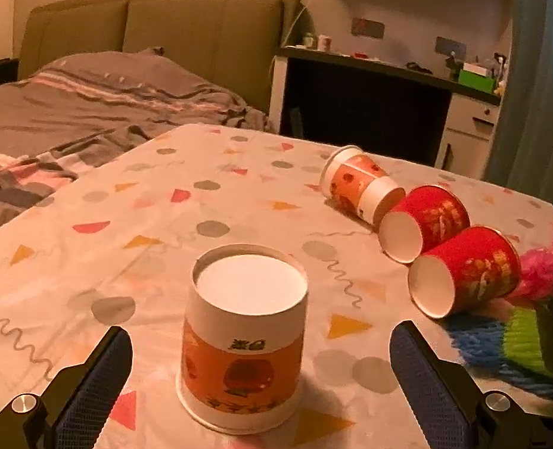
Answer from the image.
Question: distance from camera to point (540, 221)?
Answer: Roughly 0.494 m.

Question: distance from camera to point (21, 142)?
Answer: Roughly 0.874 m.

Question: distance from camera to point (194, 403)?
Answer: Roughly 0.169 m.

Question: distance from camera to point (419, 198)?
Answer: Roughly 0.340 m.

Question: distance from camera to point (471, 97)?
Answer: Roughly 1.215 m.

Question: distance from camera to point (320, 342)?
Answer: Roughly 0.233 m.

